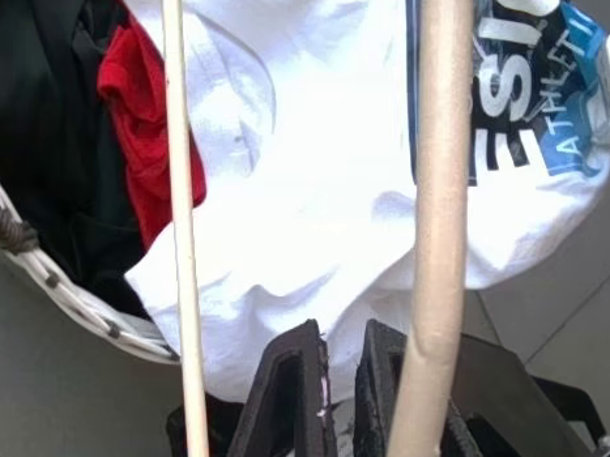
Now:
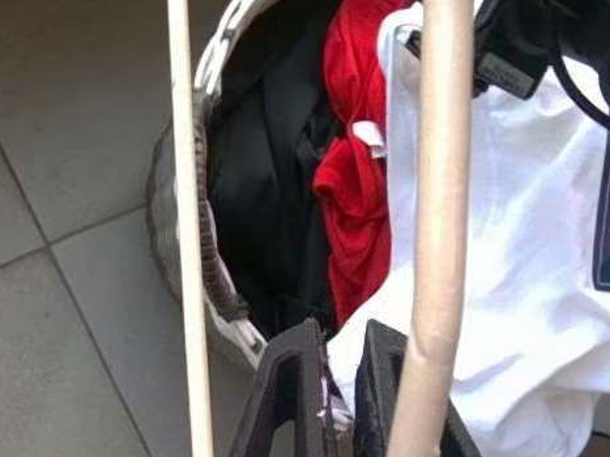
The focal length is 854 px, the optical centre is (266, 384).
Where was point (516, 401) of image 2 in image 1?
[343, 311]
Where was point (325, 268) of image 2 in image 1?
[123, 181]
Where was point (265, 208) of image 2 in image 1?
[45, 114]
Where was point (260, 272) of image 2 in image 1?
[48, 189]
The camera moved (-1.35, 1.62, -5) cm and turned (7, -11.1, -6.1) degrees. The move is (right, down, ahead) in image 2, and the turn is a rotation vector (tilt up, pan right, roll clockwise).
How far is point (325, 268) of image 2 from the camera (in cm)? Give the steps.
Same point in image 1: (123, 181)
Lens distortion: small
With the camera's turn undone = (123, 181) rotated by (-7, 11.1, 6.1) degrees = (307, 286)
Shift in x = 307 - 325 = -18 px
Pixels from centre = 307 - 266 = 41 px
Depth = (focal length × move right - pixels from centre × move ahead) / shift = (854 × (-1.35) - 41 × (-5)) / (-18) = (-1152.9 - (-205)) / (-18) = -947.9 / (-18) = 52.7 cm
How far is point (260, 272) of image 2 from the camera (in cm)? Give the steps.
Same point in image 1: (48, 189)
Lens distortion: small
With the camera's turn undone = (48, 189) rotated by (-7, 11.1, 6.1) degrees = (236, 288)
Shift in x = 236 - 260 = -24 px
Pixels from centre = 236 - 266 = -30 px
Depth = (focal length × move right - pixels from centre × move ahead) / shift = (854 × (-1.35) - (-30) × (-5)) / (-24) = (-1152.9 - 150) / (-24) = -1302.9 / (-24) = 54.3 cm
